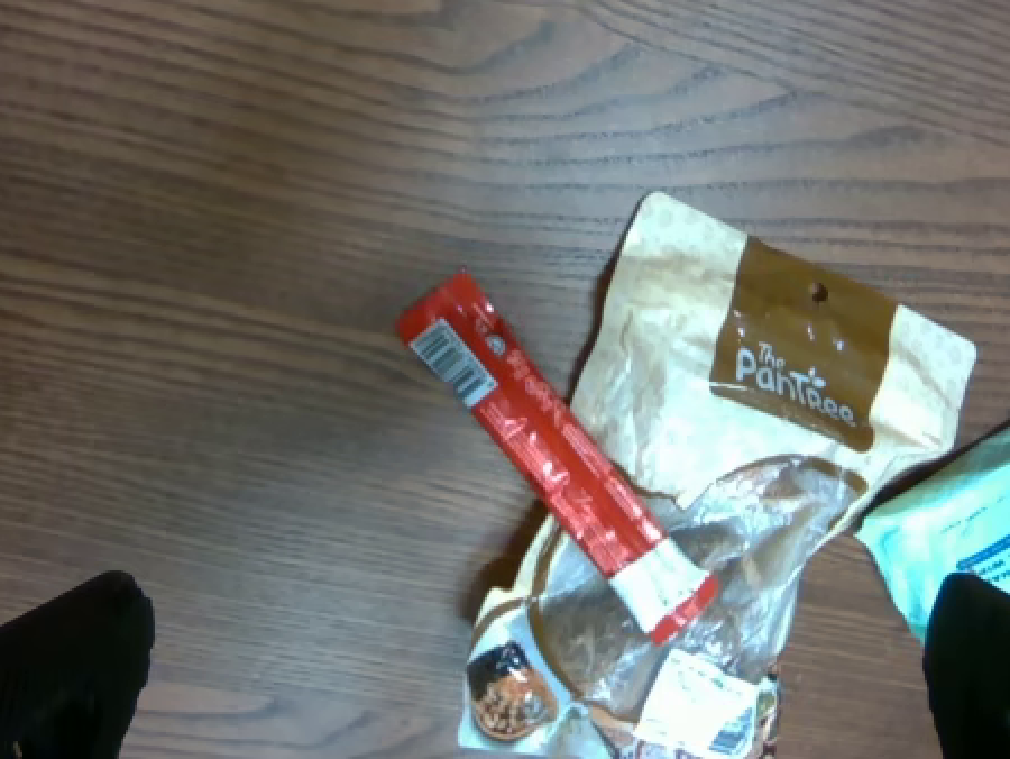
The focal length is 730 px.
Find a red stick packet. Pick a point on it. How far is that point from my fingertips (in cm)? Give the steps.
Where the fingertips would meet: at (521, 614), depth ≈ 9.5 cm
Red stick packet: at (452, 331), depth ≈ 26.4 cm
Forward = object depth - fingertip depth = 26.4 - 9.5 = 16.9 cm
Right of the fingertips ≈ -2.7 cm
Down from the fingertips ≈ -4.3 cm
Distance = √(forward² + right² + down²) = √(16.9² + (-2.7)² + (-4.3)²) = 17.6 cm
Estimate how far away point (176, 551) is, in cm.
27.8
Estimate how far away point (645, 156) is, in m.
0.26
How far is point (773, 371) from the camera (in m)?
0.26
